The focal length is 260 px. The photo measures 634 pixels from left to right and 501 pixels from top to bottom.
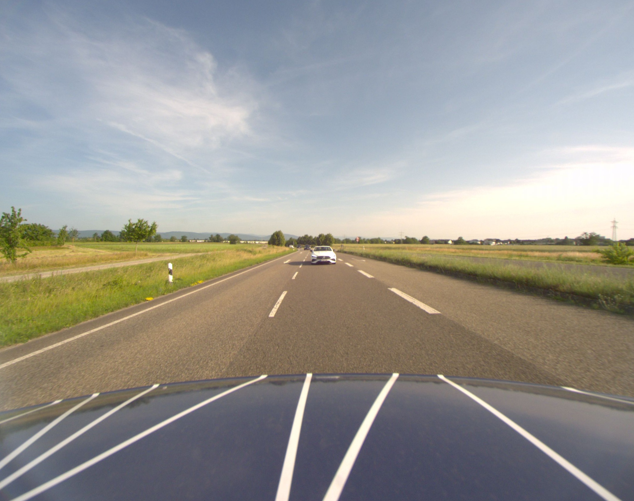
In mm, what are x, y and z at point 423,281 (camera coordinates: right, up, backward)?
(4394, -1274, -10732)

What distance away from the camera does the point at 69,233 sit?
156 ft

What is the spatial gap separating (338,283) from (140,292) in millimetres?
7574

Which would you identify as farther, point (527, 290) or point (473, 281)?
point (473, 281)

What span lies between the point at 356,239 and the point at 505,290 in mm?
58165

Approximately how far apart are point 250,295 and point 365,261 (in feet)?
49.6

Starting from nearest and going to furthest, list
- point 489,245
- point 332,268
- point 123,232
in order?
point 332,268, point 123,232, point 489,245

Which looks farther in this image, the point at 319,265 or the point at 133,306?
the point at 319,265

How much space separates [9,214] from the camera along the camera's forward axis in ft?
59.5

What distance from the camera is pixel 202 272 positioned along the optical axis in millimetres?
16096

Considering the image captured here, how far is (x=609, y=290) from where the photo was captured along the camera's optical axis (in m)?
5.84

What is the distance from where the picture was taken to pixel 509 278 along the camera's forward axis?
28.1 feet

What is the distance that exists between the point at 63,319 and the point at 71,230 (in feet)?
195

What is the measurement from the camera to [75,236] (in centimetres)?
4824

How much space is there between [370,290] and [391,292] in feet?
2.52

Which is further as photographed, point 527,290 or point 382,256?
point 382,256

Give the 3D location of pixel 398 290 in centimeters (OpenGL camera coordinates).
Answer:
(278, -137, -881)

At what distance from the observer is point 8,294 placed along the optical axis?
8445 millimetres

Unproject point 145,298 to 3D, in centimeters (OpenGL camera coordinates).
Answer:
(-543, -150, -795)

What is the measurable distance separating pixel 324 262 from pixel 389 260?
5.36 m

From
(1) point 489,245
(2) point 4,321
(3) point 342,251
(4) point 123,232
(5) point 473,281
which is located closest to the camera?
(2) point 4,321

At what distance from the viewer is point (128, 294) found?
361 inches

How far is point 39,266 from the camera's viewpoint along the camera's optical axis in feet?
61.3
